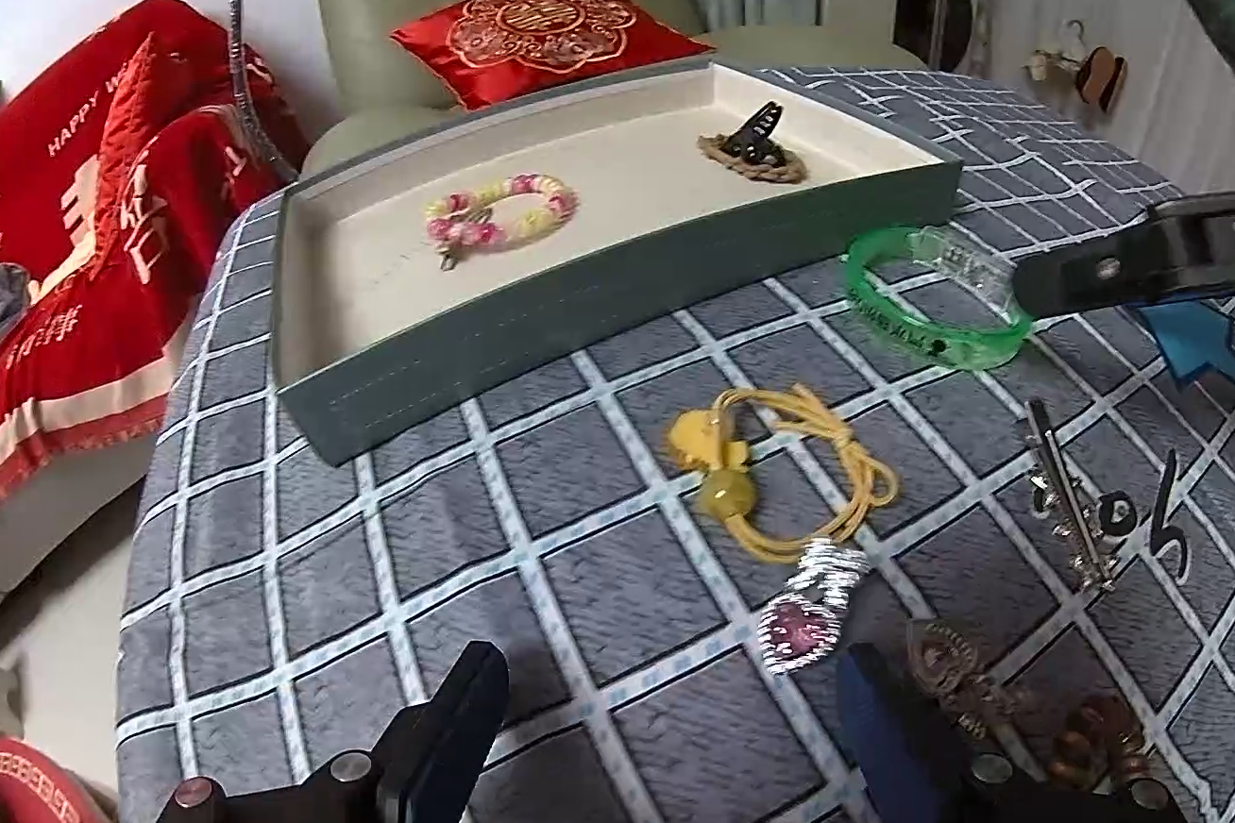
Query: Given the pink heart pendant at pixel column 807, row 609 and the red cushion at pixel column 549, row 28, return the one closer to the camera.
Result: the pink heart pendant
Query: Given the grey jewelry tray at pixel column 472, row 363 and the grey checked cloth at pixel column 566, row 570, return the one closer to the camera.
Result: the grey checked cloth
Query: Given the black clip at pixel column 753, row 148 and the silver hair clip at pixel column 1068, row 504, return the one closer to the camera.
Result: the silver hair clip
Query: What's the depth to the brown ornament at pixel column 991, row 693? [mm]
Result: 117 mm
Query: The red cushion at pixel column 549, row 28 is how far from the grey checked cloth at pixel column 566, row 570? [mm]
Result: 946 mm
